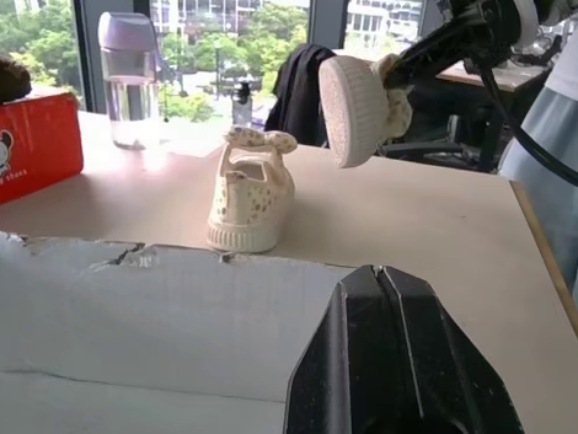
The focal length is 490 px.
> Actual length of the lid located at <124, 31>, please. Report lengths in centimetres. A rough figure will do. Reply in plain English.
The length of the lid located at <124, 31> is about 6 centimeters.
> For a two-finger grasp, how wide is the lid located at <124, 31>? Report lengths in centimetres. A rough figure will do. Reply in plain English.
The real-world width of the lid located at <124, 31> is close to 4 centimeters.
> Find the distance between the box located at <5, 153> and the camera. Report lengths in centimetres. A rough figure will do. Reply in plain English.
From where the picture was taken, the box located at <5, 153> is about 43 centimeters away.
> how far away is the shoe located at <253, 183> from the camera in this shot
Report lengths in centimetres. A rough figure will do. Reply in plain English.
The distance between the lens and the shoe located at <253, 183> is 39 centimeters.
